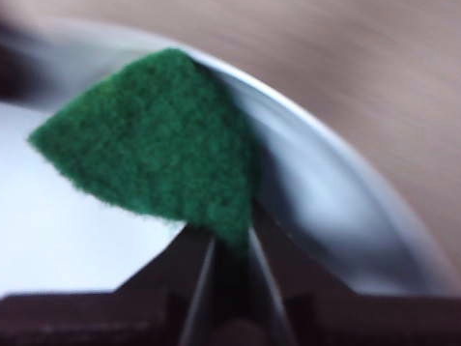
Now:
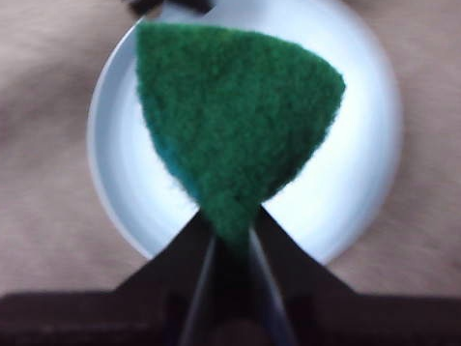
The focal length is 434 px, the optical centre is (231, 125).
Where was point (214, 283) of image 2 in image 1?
on the gripper
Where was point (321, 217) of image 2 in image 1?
hidden
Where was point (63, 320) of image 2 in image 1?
on the gripper
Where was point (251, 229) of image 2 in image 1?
on the gripper
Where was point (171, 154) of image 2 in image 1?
moved
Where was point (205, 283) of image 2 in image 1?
on the gripper
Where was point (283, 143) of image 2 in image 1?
moved
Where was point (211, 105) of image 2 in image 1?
moved
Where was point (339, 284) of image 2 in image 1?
on the gripper
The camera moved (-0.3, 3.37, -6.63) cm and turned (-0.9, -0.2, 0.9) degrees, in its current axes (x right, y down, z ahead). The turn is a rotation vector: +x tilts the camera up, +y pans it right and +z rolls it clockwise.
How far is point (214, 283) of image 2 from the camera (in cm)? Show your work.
In image 1: it moves with the camera, so can't triangulate
Depth ≈ 10.1 cm
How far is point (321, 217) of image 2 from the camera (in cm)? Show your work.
In image 1: hidden, so can't triangulate
Depth ≈ 34.1 cm
